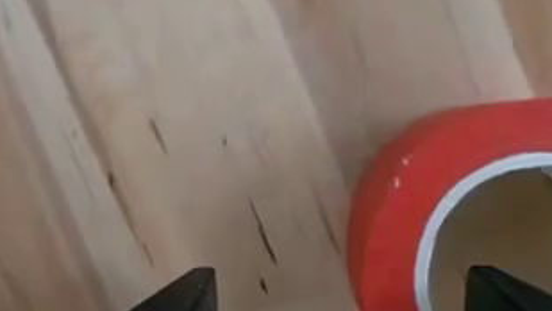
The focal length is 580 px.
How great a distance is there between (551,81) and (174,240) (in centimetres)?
8.7

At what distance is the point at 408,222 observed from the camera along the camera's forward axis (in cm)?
10.3

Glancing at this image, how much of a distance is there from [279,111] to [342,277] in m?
0.038

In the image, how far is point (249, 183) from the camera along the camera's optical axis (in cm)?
12.3

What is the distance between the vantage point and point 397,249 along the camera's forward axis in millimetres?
103

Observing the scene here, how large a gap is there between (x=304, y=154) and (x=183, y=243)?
0.032 m

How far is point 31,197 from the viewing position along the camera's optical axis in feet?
0.407

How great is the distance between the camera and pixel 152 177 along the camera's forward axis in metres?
0.124

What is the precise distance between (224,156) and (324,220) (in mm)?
25

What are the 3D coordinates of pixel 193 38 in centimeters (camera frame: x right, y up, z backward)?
(-1.7, 2.4, -12.2)

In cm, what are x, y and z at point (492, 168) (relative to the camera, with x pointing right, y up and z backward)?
(3.9, -0.2, -10.3)

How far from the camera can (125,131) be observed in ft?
0.404

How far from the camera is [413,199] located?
0.103 m

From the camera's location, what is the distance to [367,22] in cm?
12.2

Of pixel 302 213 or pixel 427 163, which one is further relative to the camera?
pixel 302 213

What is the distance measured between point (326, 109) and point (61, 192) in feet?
0.193

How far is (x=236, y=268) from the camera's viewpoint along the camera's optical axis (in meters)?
0.124

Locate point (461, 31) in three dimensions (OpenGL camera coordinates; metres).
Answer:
(0.039, 0.026, -0.122)

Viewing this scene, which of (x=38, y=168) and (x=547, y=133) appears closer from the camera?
(x=547, y=133)

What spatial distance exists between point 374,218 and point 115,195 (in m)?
0.056

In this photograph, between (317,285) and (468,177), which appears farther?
(317,285)
